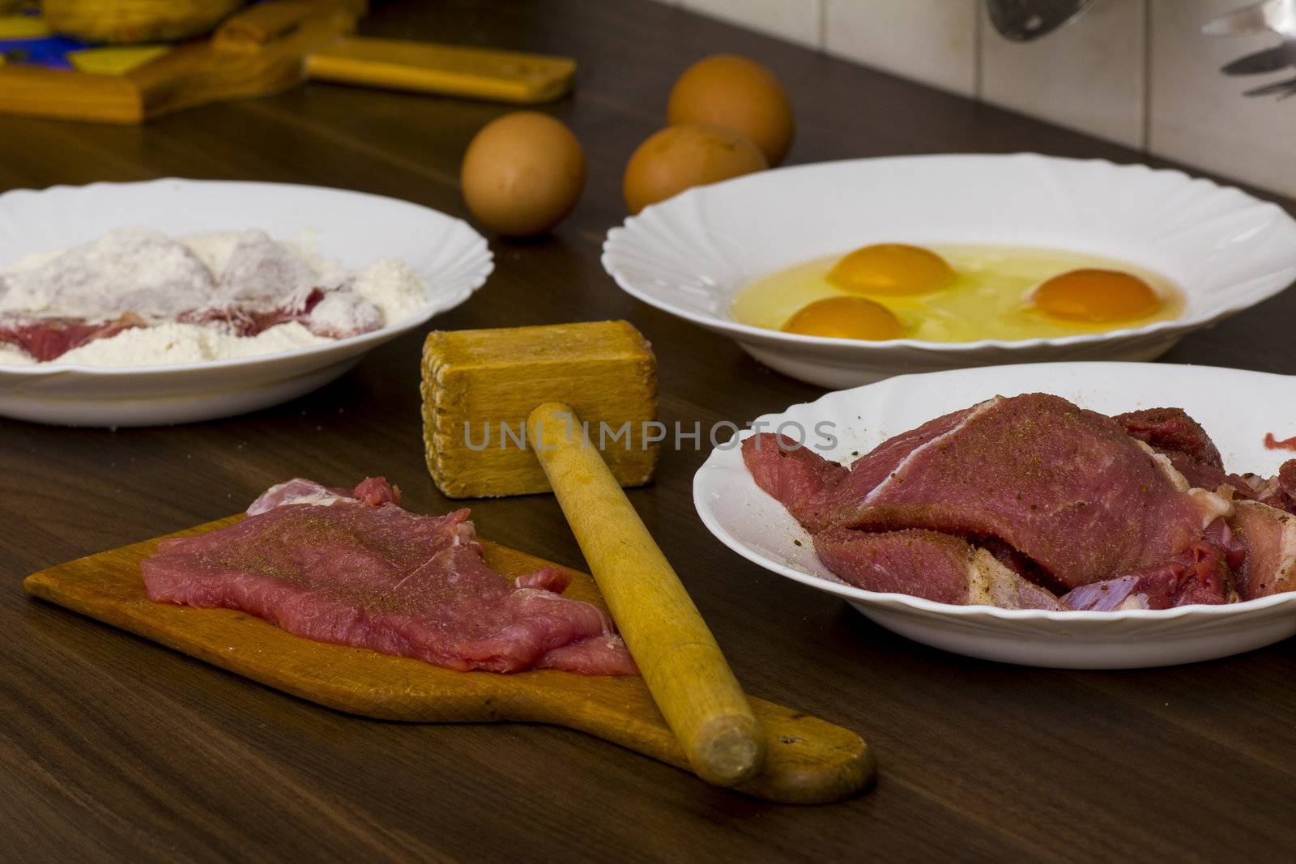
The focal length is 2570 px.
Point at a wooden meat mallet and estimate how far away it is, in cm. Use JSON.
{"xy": [590, 500], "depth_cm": 75.2}
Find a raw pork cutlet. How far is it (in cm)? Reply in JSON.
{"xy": [385, 583], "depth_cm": 73.5}
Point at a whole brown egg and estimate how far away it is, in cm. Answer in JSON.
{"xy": [686, 162], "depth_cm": 103.7}
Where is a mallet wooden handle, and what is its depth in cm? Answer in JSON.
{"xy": [650, 606], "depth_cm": 68.7}
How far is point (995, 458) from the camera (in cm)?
70.9
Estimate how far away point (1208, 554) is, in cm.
69.1
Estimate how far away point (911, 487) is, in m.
0.71
